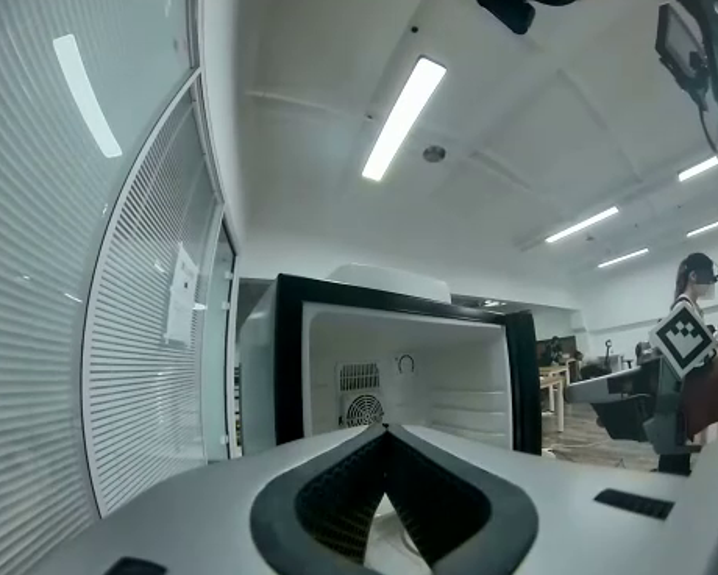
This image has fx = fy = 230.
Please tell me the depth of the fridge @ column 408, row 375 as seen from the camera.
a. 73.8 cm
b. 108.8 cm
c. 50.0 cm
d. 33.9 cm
c
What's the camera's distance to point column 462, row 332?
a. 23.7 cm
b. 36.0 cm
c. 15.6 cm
b
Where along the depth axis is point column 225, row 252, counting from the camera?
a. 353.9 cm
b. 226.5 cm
b
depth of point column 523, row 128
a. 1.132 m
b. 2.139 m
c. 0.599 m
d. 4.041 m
b
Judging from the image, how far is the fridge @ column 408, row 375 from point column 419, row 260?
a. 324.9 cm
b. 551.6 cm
a
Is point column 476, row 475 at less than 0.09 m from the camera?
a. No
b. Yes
b
